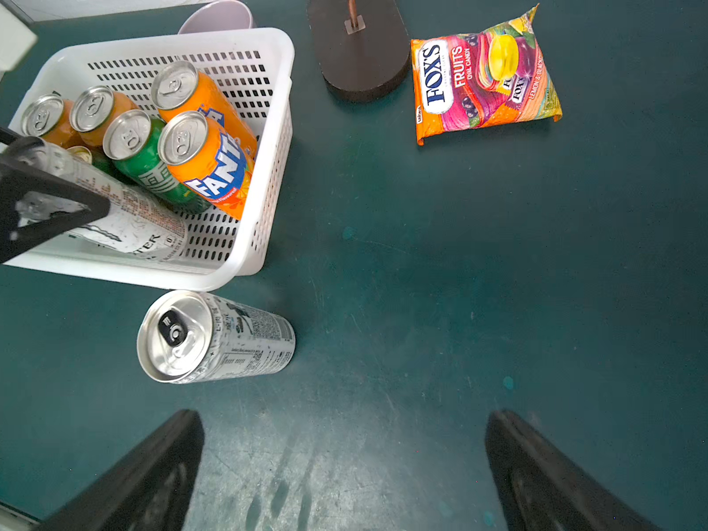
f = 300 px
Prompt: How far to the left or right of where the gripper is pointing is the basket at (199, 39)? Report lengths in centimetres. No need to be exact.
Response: That's 16cm to the left.

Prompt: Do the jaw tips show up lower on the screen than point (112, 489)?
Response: No.

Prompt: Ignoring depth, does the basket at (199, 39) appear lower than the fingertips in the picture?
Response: No.

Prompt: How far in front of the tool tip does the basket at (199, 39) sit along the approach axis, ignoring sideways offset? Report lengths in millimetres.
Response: Approximately 345mm.

